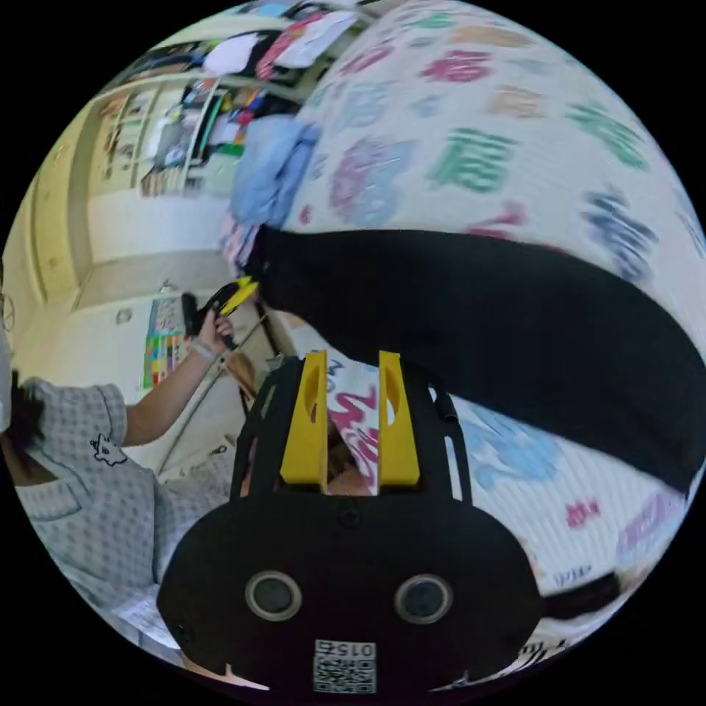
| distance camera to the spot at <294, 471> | 6.1 centimeters. |
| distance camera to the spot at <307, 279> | 35.2 centimeters. |
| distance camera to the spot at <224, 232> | 50.3 centimeters. |
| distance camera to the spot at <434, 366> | 20.0 centimeters. |
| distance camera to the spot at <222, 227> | 51.1 centimeters. |
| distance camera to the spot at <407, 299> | 21.1 centimeters. |
